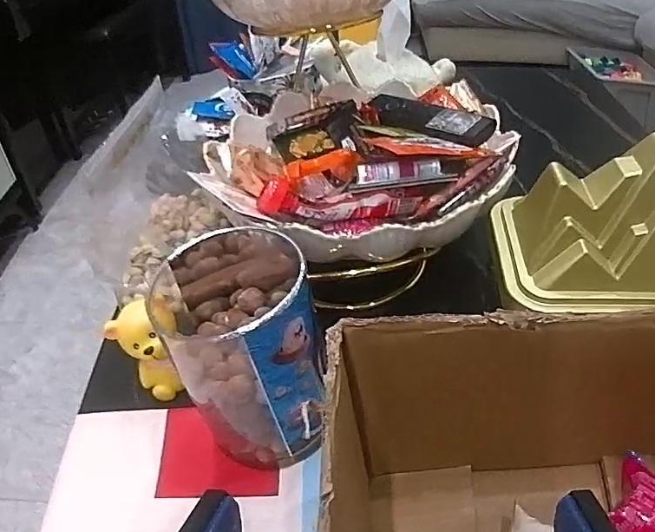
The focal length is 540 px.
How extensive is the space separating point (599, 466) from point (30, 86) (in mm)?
1888

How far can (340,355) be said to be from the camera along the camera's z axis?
0.233 meters

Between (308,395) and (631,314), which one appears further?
(308,395)

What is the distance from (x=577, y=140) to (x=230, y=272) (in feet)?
1.836

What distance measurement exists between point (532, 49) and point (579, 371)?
5.573 feet

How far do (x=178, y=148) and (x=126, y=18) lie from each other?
162.2cm

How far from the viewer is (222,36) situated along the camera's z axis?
92.71 inches

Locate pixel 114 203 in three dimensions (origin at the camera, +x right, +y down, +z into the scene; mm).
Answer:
(-182, -58, 429)

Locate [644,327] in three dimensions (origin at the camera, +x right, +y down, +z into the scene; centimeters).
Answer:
(15.3, 2.5, 22.5)

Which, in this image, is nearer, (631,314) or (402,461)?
(631,314)

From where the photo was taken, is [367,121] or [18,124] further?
[18,124]

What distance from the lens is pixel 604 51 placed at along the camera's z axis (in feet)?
5.187

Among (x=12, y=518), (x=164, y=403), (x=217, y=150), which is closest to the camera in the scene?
(x=164, y=403)

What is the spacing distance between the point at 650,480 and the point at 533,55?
1710 mm

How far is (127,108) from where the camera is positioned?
1.840 metres

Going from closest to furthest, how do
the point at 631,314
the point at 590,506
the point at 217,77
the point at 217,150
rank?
the point at 590,506 → the point at 631,314 → the point at 217,150 → the point at 217,77

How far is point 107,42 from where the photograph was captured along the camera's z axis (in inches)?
64.96

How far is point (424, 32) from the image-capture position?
5.548ft

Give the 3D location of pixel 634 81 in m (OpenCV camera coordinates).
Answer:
(0.912, -0.616, 1.388)

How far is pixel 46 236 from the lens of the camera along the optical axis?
1.524 meters

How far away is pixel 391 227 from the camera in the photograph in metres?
0.368

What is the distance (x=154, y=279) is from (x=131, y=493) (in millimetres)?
168

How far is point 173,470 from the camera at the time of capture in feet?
1.208
